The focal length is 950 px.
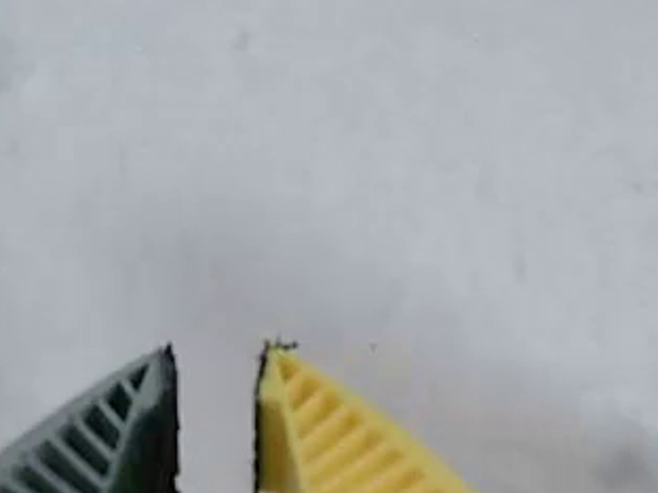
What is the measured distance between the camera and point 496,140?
0.274 meters

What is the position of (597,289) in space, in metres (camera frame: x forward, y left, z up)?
(0.257, -0.070, -0.011)

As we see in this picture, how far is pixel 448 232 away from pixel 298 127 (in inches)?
1.98

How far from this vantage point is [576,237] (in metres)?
0.263

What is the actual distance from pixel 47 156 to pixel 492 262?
12.0cm

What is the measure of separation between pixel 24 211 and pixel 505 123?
0.137m

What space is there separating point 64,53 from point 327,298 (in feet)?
0.335

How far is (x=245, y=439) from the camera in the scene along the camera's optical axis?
0.718ft

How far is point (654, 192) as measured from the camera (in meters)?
0.275

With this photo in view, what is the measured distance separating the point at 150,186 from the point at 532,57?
4.86 inches

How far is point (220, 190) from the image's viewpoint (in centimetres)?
24.9

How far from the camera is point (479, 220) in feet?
0.853

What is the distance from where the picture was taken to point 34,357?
0.715 ft

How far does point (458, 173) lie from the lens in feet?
0.873

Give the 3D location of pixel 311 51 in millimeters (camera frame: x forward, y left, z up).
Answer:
(277, 5, 57)

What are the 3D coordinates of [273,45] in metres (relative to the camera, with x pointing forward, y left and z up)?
(0.276, 0.016, 0.059)

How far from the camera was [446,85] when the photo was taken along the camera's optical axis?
0.920 feet

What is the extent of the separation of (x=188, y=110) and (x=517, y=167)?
0.305 ft
